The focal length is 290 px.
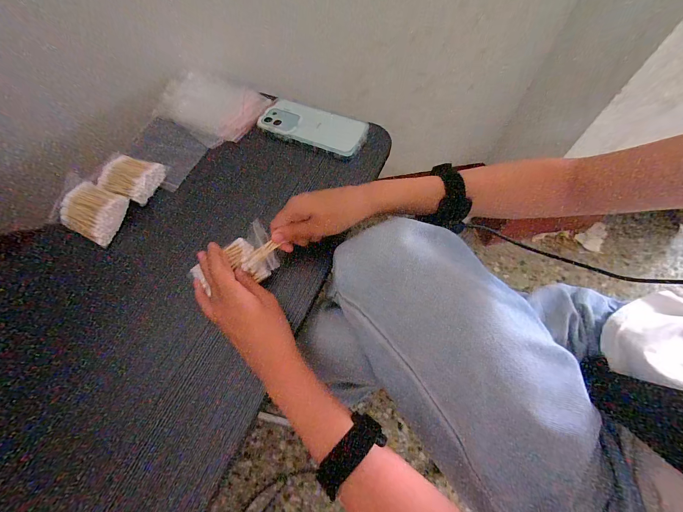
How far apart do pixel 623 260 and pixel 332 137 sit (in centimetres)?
94.2

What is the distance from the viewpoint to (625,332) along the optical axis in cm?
30.0

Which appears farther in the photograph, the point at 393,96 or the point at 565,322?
the point at 393,96

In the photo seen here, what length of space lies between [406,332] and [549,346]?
141mm

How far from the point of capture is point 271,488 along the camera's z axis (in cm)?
65.9

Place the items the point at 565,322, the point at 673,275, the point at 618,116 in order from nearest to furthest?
the point at 565,322, the point at 618,116, the point at 673,275

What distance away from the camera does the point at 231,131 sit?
0.448m

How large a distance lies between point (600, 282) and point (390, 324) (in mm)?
870

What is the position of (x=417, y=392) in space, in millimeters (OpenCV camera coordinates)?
(73, 131, 275)

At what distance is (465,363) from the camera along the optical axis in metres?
0.255

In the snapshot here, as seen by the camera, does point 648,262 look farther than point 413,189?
Yes

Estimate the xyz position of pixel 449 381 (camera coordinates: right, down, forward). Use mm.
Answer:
(97, 113, 260)

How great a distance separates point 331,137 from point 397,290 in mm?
270

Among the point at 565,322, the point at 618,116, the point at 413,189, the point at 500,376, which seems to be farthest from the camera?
the point at 618,116

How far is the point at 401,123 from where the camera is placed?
0.689m

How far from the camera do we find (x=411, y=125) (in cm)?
69.4

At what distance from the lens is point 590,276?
0.819m

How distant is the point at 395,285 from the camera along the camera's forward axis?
268mm

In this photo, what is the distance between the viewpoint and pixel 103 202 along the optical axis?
0.366 metres

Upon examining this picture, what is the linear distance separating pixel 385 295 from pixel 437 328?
54 millimetres

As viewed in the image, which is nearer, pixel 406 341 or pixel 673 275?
pixel 406 341

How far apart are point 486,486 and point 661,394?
169 mm

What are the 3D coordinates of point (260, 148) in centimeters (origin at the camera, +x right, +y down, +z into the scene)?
(-12.4, -16.5, 44.3)
